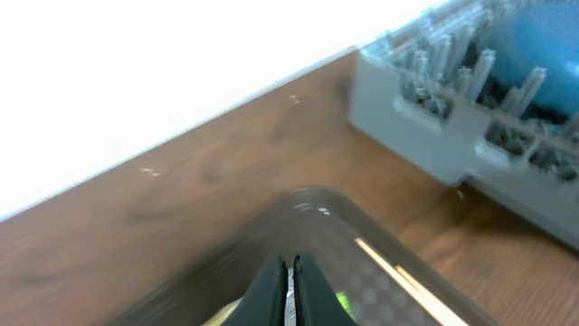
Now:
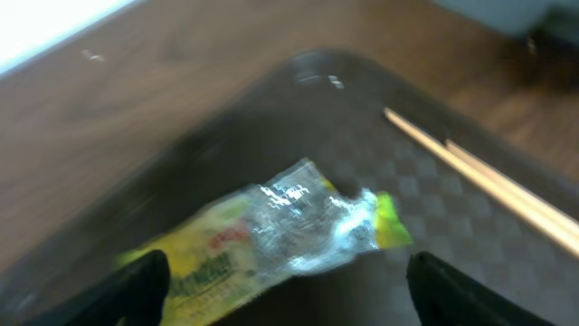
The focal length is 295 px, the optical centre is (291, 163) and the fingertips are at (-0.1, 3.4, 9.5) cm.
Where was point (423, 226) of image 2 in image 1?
out of view
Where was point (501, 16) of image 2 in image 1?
[442, 171]
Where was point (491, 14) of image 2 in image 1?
[434, 169]
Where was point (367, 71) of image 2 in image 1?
[347, 207]
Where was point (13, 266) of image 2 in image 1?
out of view
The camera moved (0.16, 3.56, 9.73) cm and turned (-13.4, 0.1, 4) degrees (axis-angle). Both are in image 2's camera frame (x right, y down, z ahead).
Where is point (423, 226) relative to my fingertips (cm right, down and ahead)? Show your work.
Same point in image 1: out of view, so can't triangulate
Estimated depth ≈ 16.8 cm
Right of the camera = (x - centre x) * depth / focal length = (423 - 291) * 16.8 / 295 = 7.5 cm
Down from the camera = (y - centre y) * depth / focal length = (226 - 163) * 16.8 / 295 = 3.6 cm
From the fingertips = (right, down, depth) - fingertips = (7.5, 3.6, 16.8) - (-0.1, 3.4, 9.5) = (7.6, 0.2, 7.3) cm
Between the fingers? no
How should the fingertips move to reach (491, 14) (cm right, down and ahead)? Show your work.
Same point in image 1: (434, 169)
Lens distortion: small
Without the rotation = (434, 169) rotated by (13.4, -0.1, -4) degrees = (435, 89)
Disparity in y = 89 - 14 = 75 px
Pixels from centre = 89 - 163 = -74 px
Depth = (focal length * move down - pixels from centre * move ahead) / disparity = (295 * 3.56 - (-74) * 9.73) / 75 = (1050.2 - (-720.02)) / 75 = 1770.22 / 75 = 23.6 cm
Right of the camera ≈ 16.2 cm
Down from the camera ≈ -12.1 cm
From the fingertips = (right, down, depth) - fingertips = (16.2, -12.1, 23.6) - (-0.1, 3.4, 9.5) = (16.3, -15.5, 14.1) cm
Between the fingers? no
